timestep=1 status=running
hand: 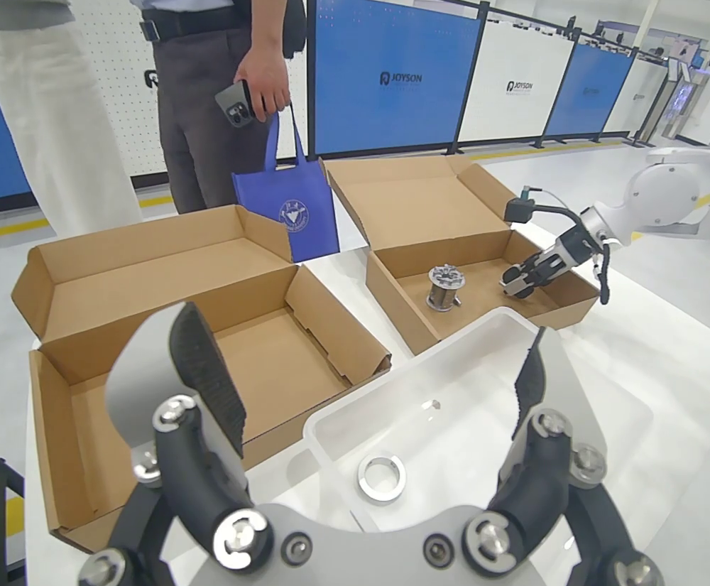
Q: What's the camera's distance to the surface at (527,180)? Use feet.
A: 8.5 feet.
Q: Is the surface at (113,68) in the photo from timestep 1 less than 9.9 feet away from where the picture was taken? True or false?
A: True.
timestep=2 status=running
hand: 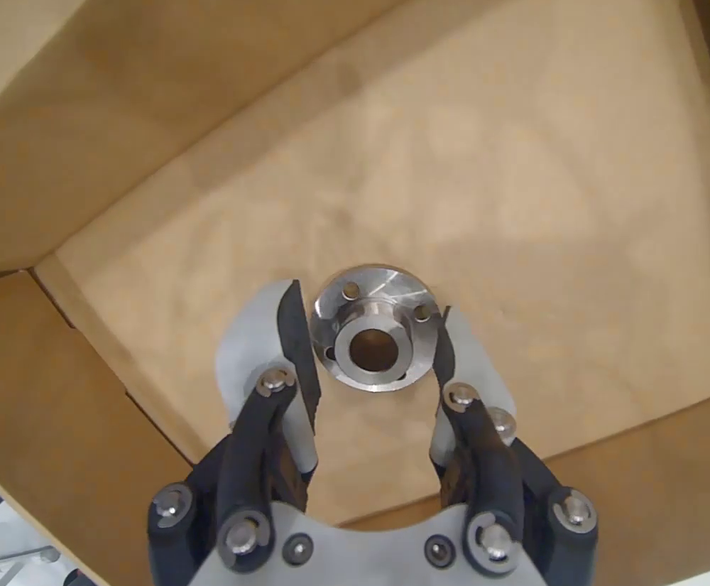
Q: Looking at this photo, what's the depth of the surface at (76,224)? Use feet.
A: 0.5 feet.
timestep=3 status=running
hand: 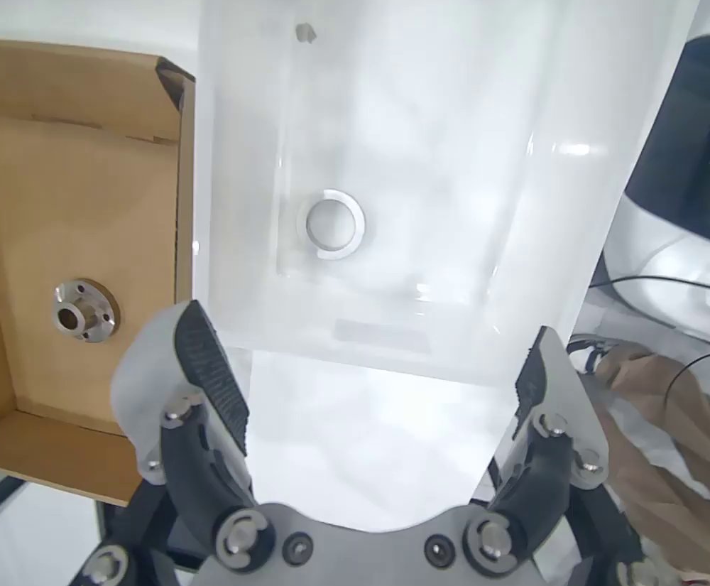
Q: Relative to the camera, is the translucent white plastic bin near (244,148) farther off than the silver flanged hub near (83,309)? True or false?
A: False.
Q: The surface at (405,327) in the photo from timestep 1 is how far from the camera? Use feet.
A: 1.6 feet.
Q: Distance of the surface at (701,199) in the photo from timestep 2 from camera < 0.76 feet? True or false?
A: True.
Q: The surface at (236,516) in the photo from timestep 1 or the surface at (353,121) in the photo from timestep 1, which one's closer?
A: The surface at (236,516) in the photo from timestep 1.
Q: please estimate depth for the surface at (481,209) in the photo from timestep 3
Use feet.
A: 0.8 feet.
